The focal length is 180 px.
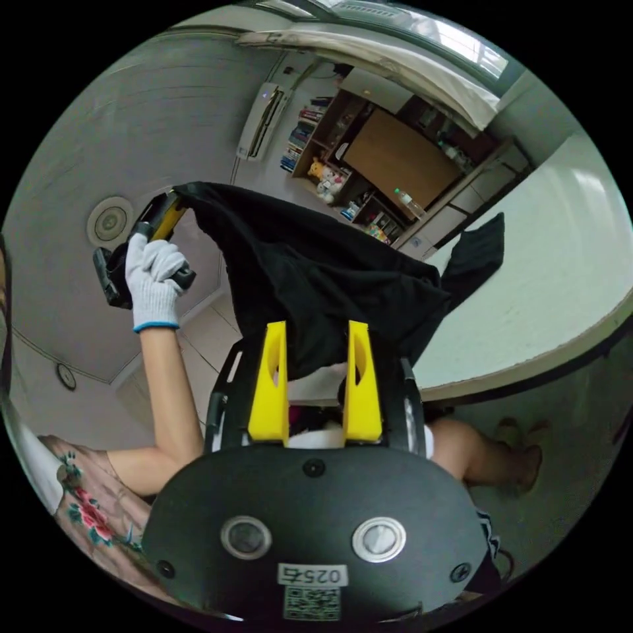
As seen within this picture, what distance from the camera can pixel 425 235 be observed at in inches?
43.07

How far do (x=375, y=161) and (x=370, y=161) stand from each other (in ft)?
0.162

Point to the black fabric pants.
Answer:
(310, 277)

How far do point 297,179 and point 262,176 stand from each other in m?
0.709

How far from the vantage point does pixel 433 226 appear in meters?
1.023

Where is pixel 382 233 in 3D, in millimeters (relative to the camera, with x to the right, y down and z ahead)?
(614, -849, 1547)

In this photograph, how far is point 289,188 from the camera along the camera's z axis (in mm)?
1960

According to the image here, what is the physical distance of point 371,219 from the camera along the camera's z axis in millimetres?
1655

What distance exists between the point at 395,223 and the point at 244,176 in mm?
2223

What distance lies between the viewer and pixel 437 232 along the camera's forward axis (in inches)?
40.71

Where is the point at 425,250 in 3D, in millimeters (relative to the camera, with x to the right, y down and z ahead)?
(807, -543, 1163)

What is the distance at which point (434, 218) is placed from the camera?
98.4 centimetres

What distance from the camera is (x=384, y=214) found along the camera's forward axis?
1.526 metres

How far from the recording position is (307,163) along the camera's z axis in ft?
5.084
